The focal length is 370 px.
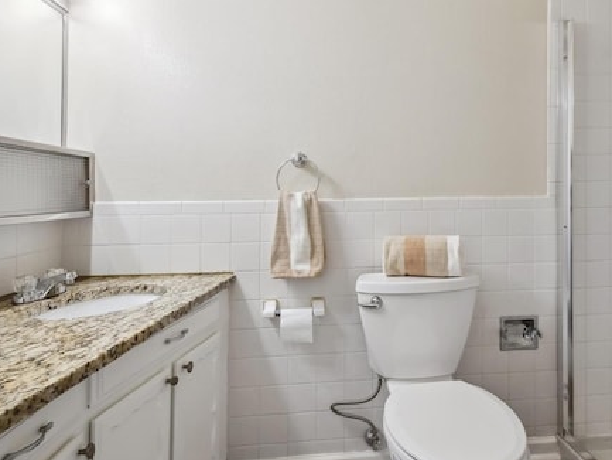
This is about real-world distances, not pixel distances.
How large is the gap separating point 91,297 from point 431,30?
1674 millimetres

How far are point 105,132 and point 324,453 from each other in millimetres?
1584

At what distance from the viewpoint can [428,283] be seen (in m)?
1.31

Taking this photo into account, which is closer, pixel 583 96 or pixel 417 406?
pixel 417 406

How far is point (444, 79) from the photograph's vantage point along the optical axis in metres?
1.46

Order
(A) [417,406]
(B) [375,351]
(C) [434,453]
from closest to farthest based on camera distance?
(C) [434,453] → (A) [417,406] → (B) [375,351]

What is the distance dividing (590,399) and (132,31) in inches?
97.3

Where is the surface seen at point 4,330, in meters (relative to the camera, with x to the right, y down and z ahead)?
(-0.74, 0.24, 1.05)

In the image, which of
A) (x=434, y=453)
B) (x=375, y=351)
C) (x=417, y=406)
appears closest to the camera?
(x=434, y=453)

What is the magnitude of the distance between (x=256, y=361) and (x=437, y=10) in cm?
164

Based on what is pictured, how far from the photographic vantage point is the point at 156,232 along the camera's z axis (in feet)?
5.20

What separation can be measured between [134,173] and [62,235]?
38cm

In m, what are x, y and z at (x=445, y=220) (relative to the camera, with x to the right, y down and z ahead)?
(0.60, -0.04, 1.49)

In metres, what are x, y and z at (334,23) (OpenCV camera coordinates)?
(0.12, -0.86, 1.49)

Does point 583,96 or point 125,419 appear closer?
point 125,419

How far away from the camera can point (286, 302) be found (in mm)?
1553

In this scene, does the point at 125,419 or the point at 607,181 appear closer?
the point at 125,419

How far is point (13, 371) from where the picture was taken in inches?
31.1

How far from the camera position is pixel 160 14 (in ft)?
5.07

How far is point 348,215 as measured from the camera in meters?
1.52

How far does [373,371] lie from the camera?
150 centimetres

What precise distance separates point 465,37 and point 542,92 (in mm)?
408

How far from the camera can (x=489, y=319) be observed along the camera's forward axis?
59.2 inches
